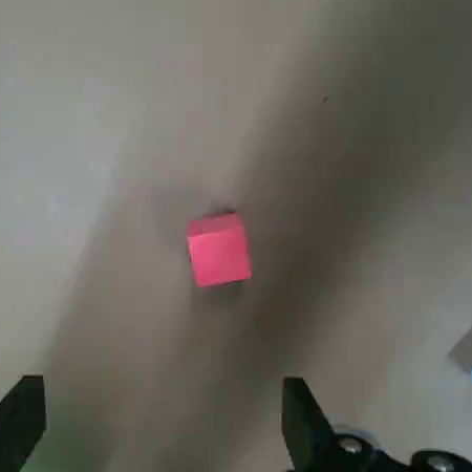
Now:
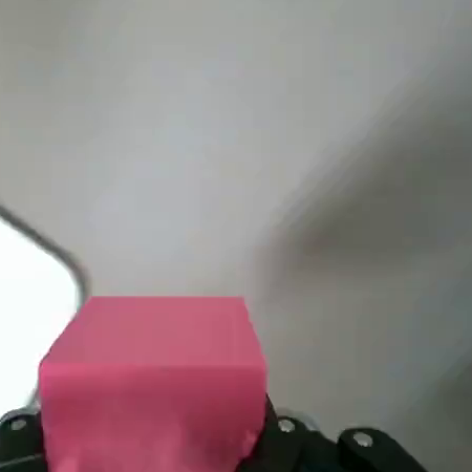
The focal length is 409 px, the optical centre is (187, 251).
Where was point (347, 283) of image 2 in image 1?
[125, 192]
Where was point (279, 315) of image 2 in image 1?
[93, 222]
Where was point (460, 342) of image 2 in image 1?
[192, 212]
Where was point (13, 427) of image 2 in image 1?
on the gripper
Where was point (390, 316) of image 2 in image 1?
[153, 206]
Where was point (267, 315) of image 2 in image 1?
[87, 223]
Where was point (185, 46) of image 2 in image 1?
out of view
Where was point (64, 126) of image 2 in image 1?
out of view
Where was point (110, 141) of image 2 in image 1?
out of view
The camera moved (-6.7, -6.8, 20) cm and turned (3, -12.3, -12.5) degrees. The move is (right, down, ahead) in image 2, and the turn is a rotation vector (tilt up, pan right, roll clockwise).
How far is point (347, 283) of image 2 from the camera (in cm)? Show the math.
Match in image 1: (125, 192)
Lens distortion: small
Without the rotation = (125, 192) rotated by (-3, 12.3, 12.5) degrees = (224, 212)
Shift in x = 224 - 347 = -123 px
Pixels from centre = 224 - 187 = 37 px
Depth = (focal length * move right - pixels from centre * move ahead) / shift = (409 * (-6.7) - 37 * 20) / (-123) = (-2740.3 - 740) / (-123) = -3480.3 / (-123) = 28.3 cm
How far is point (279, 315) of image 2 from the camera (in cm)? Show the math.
Match in image 1: (93, 222)
Lens distortion: small
Without the rotation = (93, 222) rotated by (-3, 12.3, 12.5) degrees = (188, 234)
Shift in x = 188 - 279 = -91 px
Pixels from centre = 188 - 187 = 1 px
Depth = (focal length * move right - pixels from centre * move ahead) / shift = (409 * (-6.7) - 1 * 20) / (-91) = (-2740.3 - 20) / (-91) = -2760.3 / (-91) = 30.3 cm
